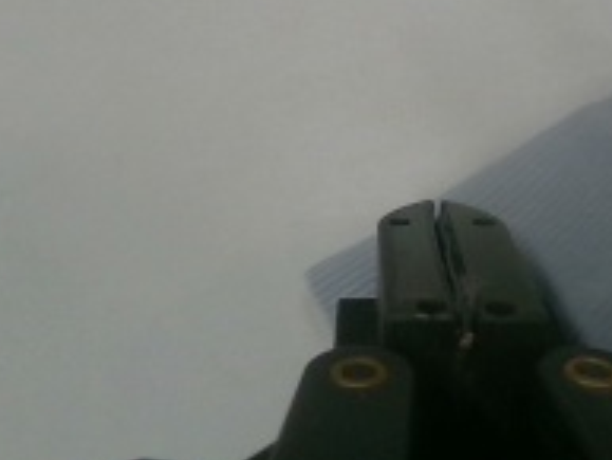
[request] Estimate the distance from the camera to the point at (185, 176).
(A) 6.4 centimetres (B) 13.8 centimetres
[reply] (B) 13.8 centimetres
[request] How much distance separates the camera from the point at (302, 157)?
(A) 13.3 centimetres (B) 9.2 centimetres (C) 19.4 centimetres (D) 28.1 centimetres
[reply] (A) 13.3 centimetres
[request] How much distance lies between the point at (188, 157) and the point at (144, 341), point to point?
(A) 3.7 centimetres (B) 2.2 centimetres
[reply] (A) 3.7 centimetres
